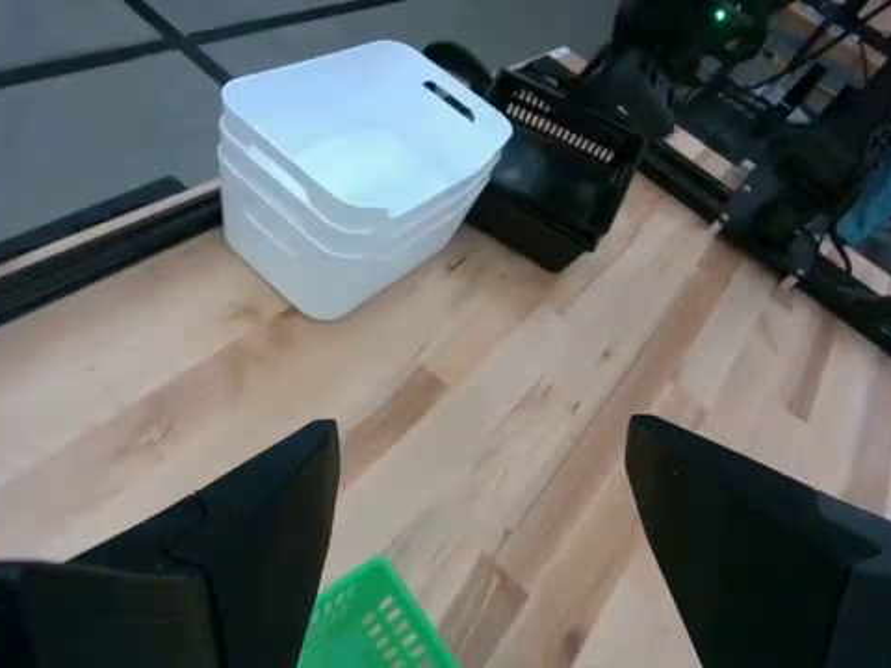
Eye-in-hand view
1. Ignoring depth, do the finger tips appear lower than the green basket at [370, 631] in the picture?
no
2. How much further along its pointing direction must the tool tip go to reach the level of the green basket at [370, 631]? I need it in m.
0.165m
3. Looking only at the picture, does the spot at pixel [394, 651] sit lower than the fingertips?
yes
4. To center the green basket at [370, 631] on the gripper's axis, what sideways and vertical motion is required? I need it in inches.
1.7in left / 8.4in down
